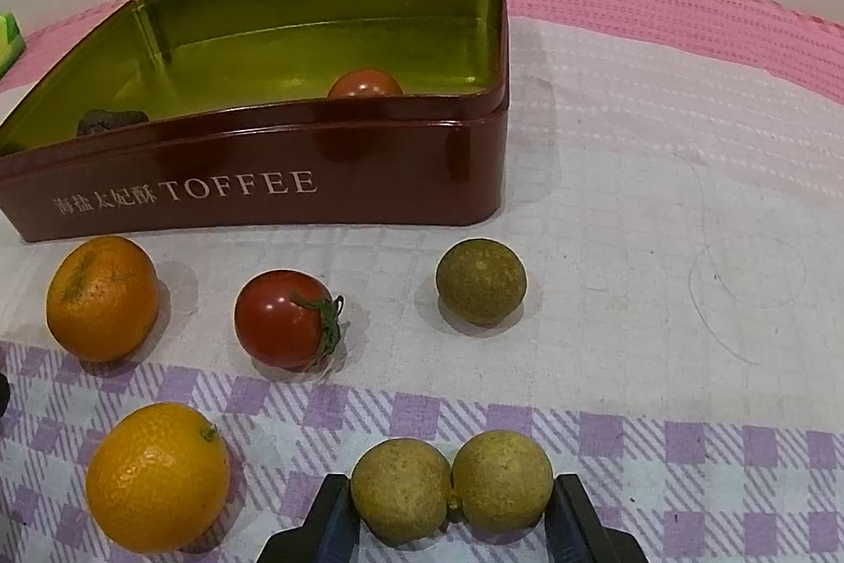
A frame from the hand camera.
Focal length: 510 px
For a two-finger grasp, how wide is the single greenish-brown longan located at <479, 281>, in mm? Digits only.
26
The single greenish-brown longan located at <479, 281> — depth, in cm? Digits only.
13.4
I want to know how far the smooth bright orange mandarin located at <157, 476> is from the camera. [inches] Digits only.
4.0
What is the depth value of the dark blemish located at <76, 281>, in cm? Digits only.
12.5
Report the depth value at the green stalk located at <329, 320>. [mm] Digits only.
132
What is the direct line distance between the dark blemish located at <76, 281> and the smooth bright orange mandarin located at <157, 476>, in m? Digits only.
0.074
